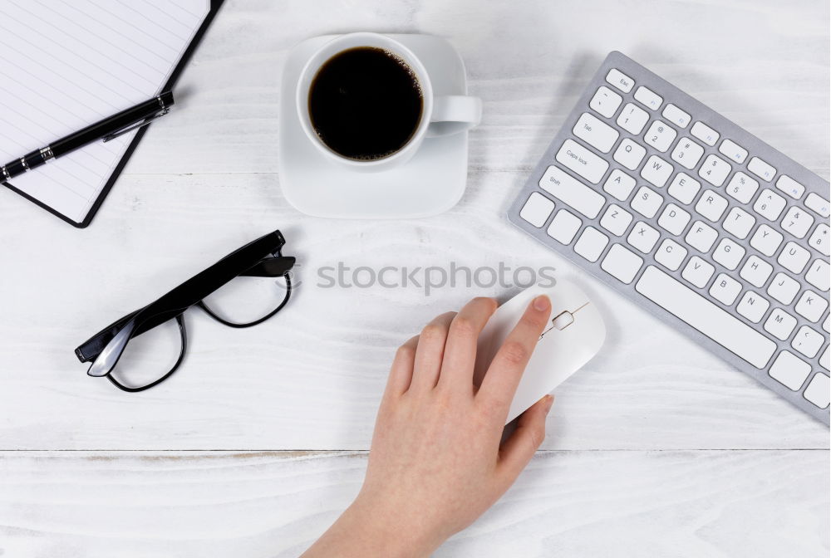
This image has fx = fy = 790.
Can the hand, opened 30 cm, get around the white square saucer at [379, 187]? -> Yes.
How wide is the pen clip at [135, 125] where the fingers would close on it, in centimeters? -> 0.3 cm.
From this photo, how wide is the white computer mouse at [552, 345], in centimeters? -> 5.6 cm.
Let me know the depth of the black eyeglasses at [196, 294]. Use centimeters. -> 46.8 cm.
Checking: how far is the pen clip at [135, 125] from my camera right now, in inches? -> 18.9 in.
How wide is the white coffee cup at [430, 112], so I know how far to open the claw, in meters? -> 0.068 m.
